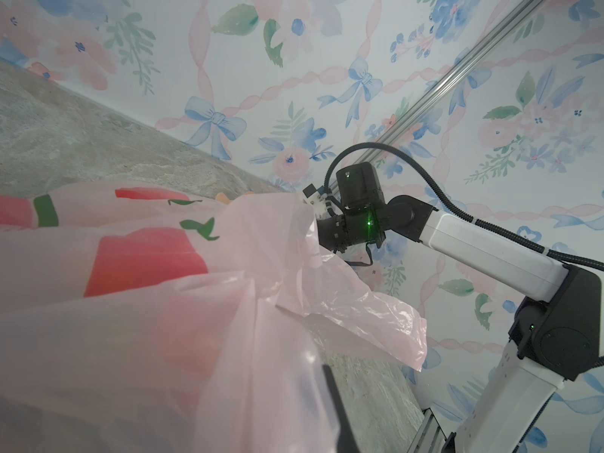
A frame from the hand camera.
Please report the distance between the lens and the point at [209, 90]. Measure in cm.
The point at [209, 90] sits about 56.2 cm away.
Please report the distance between the lens and the point at [467, 123]. Measure in cm.
The point at [467, 123] sits about 75.1 cm away.
Please report the distance between the lens and the point at [415, 26]. Measure in cm.
The point at [415, 26] sits about 63.3 cm away.
Please report the distance between the lens and the point at [109, 170]. Measure in cm.
The point at [109, 170] sits about 40.5 cm away.
Please report the distance between the lens and the point at [553, 143]. Measure in cm.
The point at [553, 143] sits about 60.8 cm away.
Please report the distance between the lens and the point at [286, 82]. Measure in cm.
The point at [286, 82] sits about 61.5 cm away.
Find the depth of the point at [503, 342]. Measure in cm.
The depth is 60.9 cm.
